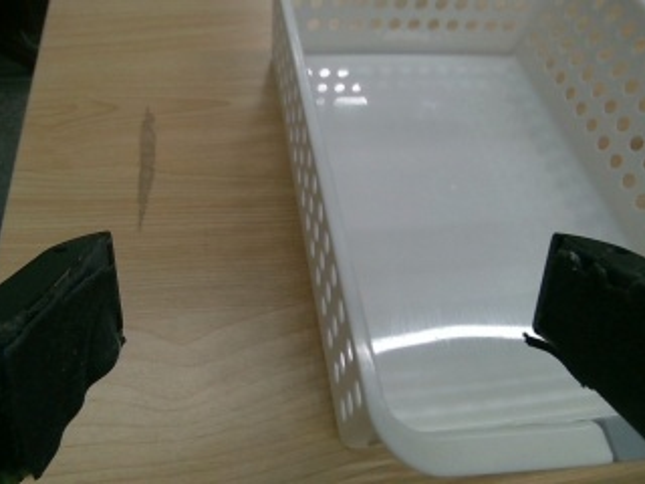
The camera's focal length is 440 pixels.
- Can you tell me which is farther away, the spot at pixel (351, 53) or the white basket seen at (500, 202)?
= spot at pixel (351, 53)
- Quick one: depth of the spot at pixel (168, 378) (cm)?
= 19.1
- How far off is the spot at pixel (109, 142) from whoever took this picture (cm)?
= 25.3
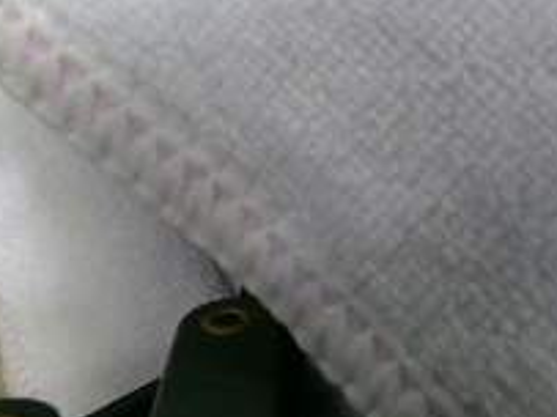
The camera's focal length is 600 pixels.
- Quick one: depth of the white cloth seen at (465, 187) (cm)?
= 5.9
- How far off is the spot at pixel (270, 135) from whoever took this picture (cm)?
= 6.6
